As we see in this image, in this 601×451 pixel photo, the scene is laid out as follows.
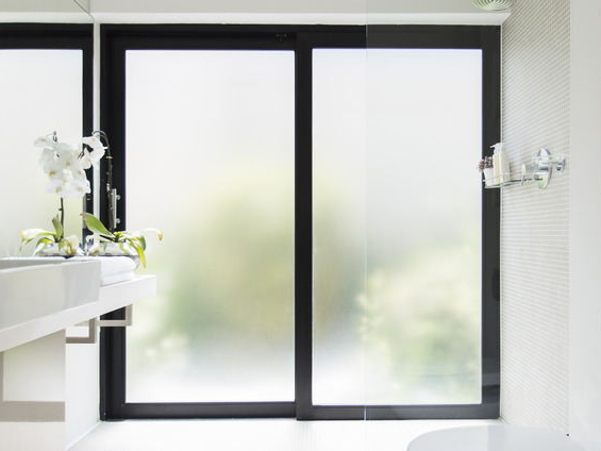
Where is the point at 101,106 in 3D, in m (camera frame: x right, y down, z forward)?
(-1.12, -0.67, 3.11)

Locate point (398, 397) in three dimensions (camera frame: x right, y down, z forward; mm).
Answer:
(363, 637, 1944)

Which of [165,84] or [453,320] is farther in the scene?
[165,84]

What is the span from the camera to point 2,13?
2.21 meters

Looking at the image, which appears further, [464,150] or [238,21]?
[238,21]

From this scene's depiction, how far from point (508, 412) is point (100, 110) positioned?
8.55 ft

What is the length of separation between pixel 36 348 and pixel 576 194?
6.43 ft

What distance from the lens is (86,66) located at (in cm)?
300

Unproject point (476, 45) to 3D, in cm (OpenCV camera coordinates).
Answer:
(63, -65, 193)

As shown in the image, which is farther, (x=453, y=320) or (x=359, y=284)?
(x=359, y=284)

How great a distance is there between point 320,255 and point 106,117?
4.76 feet

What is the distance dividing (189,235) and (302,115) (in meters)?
0.94

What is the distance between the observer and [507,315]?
1.88 m

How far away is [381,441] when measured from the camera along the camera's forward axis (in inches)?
77.3

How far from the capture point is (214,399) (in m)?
3.04

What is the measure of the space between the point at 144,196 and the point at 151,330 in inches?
30.4

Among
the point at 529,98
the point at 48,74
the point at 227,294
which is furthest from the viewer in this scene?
the point at 227,294

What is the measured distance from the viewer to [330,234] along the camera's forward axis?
3031mm

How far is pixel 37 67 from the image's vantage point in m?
2.49

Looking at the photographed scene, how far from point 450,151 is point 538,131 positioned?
31 centimetres

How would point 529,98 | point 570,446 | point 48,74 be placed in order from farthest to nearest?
point 48,74
point 529,98
point 570,446

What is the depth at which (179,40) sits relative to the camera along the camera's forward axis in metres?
3.14

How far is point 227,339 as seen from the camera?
3.06 meters
